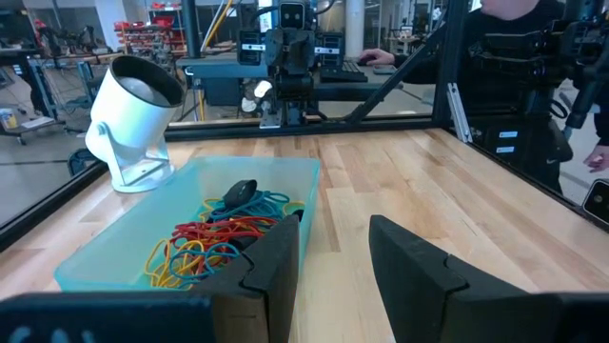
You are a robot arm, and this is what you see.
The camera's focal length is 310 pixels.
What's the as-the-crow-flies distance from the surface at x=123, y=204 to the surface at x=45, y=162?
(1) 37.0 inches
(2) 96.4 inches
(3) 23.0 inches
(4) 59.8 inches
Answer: (2) 96.4 inches
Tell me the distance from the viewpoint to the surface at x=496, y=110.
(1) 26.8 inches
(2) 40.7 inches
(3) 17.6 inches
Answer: (1) 26.8 inches
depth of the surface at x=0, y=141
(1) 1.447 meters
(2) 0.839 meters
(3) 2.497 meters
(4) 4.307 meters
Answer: (3) 2.497 meters
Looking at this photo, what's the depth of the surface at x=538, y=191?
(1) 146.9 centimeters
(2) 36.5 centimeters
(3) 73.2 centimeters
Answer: (2) 36.5 centimeters
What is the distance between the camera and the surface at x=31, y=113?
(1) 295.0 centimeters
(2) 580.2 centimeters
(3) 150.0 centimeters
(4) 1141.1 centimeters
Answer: (1) 295.0 centimeters
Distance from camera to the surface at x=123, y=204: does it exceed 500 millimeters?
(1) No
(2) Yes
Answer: (1) No
